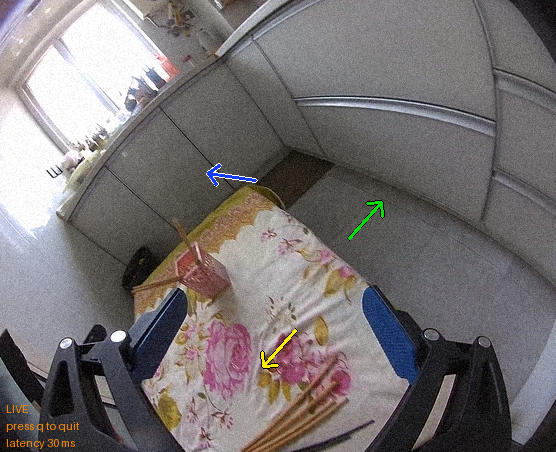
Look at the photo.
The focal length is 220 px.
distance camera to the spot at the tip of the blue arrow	113.9 cm
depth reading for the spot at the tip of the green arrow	77.7 cm
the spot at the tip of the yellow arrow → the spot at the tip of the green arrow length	71.0 cm
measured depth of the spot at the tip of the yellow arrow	31.7 cm
